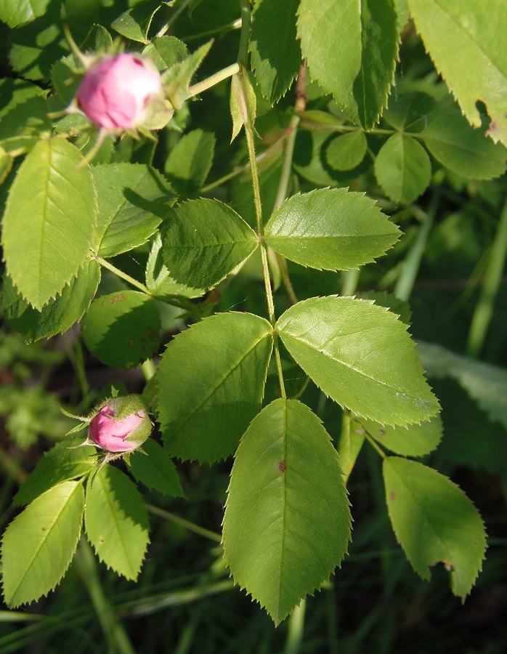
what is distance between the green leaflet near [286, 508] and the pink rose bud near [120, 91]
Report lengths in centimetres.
About 8.5 centimetres.
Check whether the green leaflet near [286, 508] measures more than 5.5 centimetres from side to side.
nope
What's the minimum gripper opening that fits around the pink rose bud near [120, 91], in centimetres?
roughly 1.4 centimetres
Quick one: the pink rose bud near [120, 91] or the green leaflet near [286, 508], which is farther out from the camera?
It would be the green leaflet.
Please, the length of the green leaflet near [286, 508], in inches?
I'd put the green leaflet near [286, 508] at 1.7 inches.
